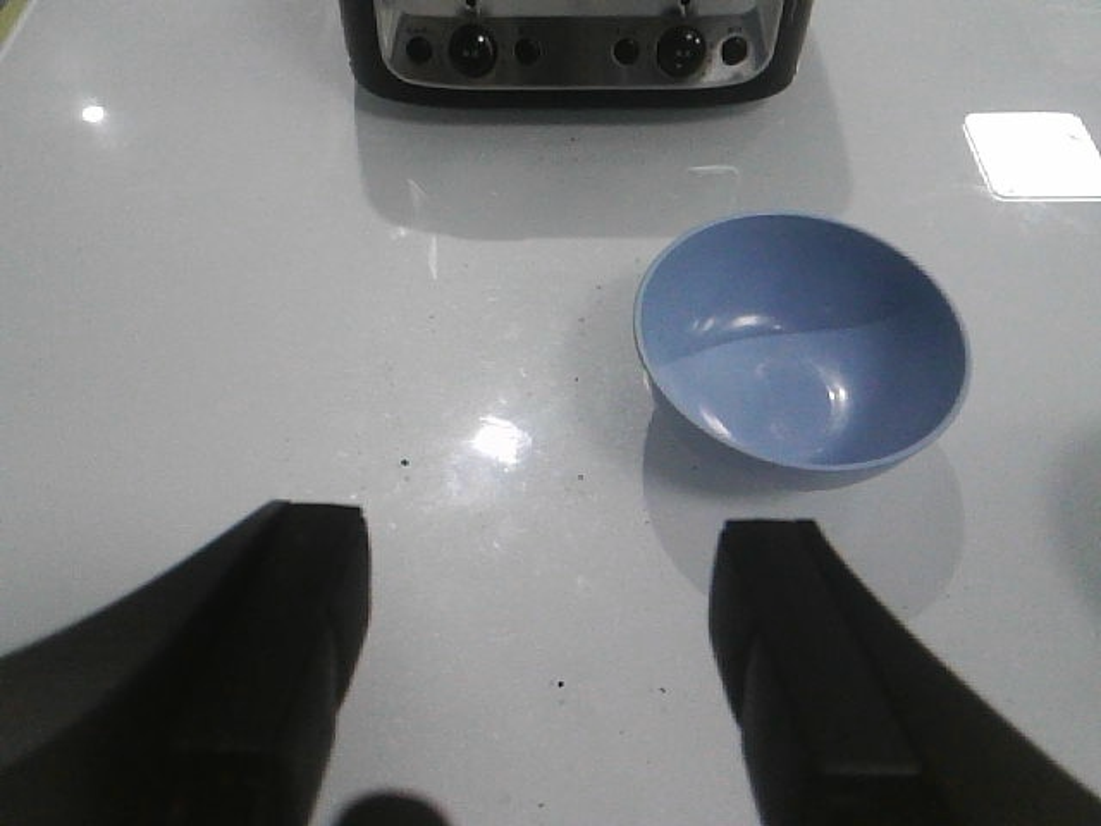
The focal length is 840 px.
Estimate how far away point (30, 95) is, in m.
0.527
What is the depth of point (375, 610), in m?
0.336
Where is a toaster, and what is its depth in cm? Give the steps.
Position in the image: (453, 52)
Endpoints: (350, 53), (799, 53)
Size in the image = 799 - 350 = 449 px
Physical size: about 25.5 cm
Depth = focal length * physical size / size in the image = 840 * 25.5 / 449 = 47.7 cm
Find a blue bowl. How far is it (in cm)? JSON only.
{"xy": [793, 334], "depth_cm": 40.7}
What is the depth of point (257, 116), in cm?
51.5
